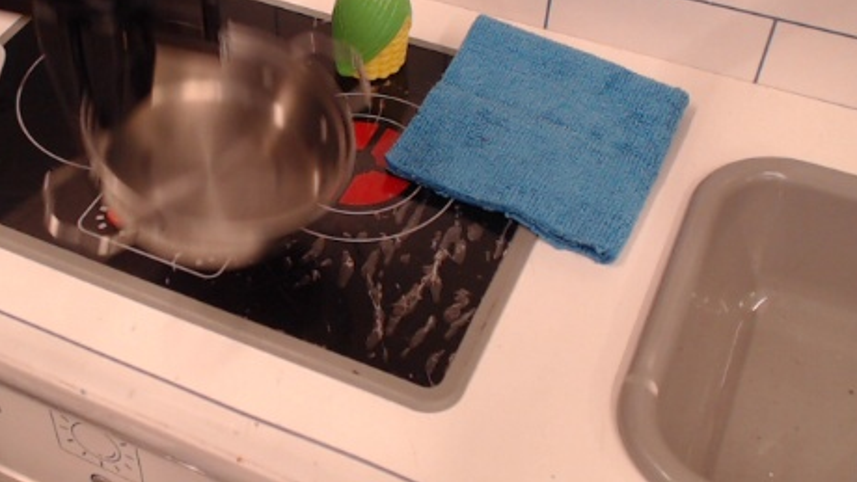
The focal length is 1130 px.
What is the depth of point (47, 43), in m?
0.41
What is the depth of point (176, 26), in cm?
39.6
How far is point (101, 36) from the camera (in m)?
0.40
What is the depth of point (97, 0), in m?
0.41
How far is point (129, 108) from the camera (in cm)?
41.8
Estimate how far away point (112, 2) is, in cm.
39.7
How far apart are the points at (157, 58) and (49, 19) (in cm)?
4.4
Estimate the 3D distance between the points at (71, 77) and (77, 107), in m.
0.01
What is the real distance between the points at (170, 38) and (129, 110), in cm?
3.7
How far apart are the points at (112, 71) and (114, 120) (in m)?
0.02
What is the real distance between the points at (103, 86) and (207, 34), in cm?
4.8
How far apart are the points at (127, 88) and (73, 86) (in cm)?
2.3
